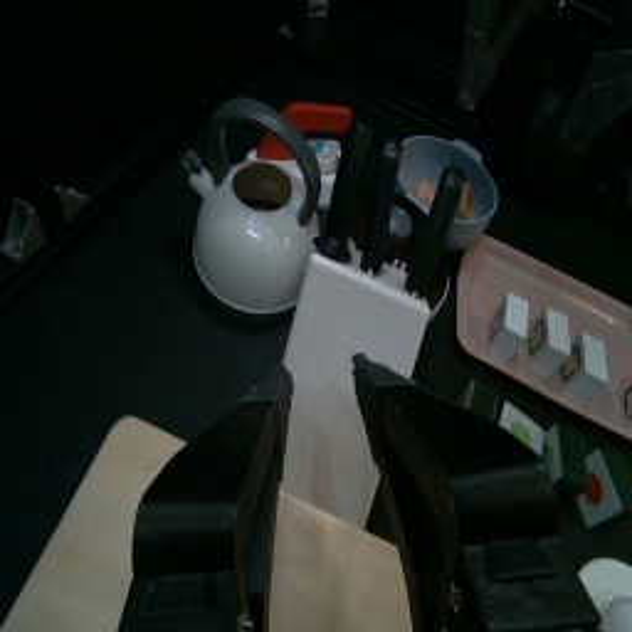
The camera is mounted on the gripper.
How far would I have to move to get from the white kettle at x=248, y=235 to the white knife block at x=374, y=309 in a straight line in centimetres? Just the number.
15.7
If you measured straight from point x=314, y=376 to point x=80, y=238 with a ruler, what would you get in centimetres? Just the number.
29.6
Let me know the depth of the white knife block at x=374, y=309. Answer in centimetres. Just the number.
21.8
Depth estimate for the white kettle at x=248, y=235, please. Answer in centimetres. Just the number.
33.5
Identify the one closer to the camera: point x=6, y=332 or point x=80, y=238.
point x=6, y=332
